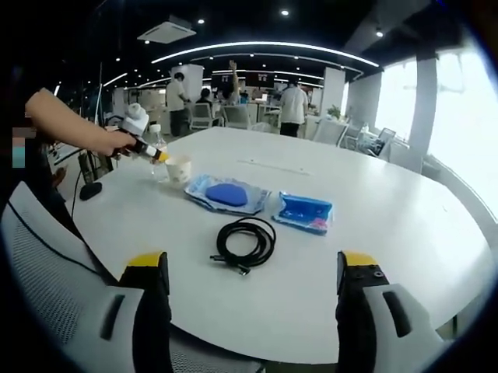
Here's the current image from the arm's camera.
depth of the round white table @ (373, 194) roughly 48.7 cm
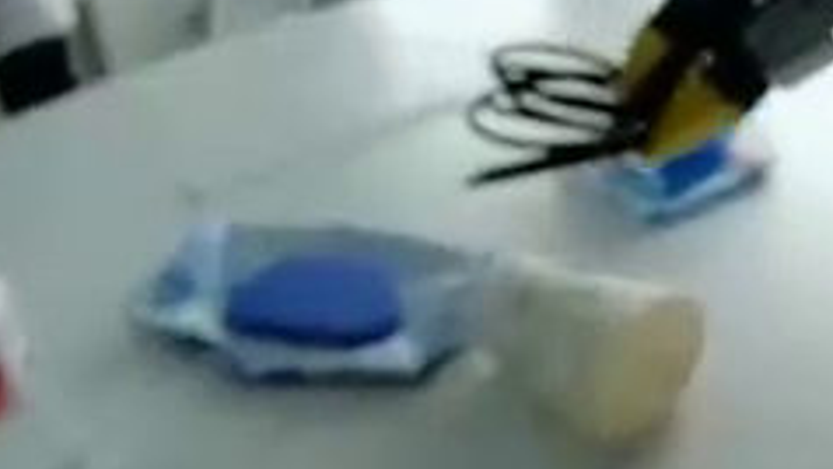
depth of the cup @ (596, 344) roughly 28.0 cm
